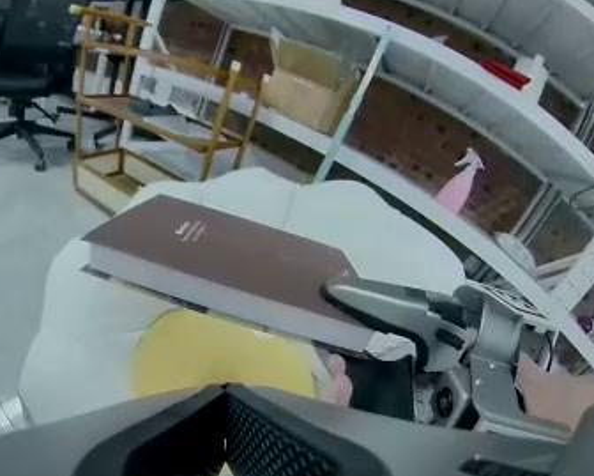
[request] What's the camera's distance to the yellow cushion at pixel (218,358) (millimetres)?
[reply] That's 450 millimetres.
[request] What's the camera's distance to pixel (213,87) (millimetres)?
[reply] That's 1006 millimetres.
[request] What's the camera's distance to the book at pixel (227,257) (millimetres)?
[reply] That's 221 millimetres.
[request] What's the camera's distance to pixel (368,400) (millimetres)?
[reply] That's 180 millimetres.
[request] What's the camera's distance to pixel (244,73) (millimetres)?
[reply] That's 1607 millimetres.
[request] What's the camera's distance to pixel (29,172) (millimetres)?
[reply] That's 909 millimetres.
